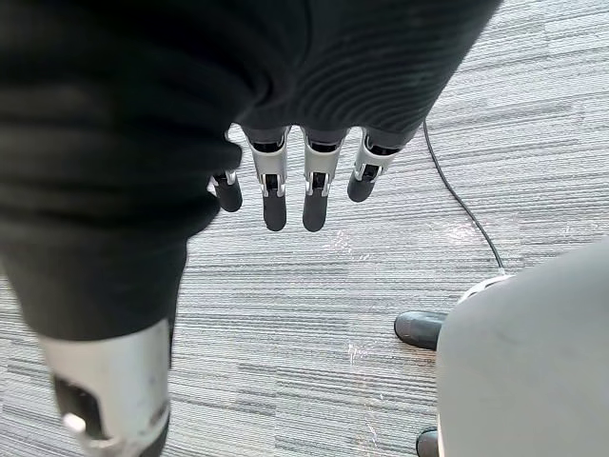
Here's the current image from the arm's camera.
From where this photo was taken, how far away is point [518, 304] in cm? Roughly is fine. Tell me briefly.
Looks like 17 centimetres.

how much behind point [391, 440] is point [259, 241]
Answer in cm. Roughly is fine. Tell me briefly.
That's about 16 centimetres.

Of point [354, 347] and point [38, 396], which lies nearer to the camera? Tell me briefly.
I'd say point [354, 347].

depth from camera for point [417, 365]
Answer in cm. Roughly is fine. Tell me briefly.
Roughly 53 centimetres from the viewpoint.

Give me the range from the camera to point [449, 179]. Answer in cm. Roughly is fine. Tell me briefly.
Maybe 58 centimetres.

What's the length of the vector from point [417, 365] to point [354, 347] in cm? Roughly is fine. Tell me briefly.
Around 12 centimetres, point to point.

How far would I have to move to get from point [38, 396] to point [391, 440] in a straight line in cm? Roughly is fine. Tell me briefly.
roughly 104 centimetres

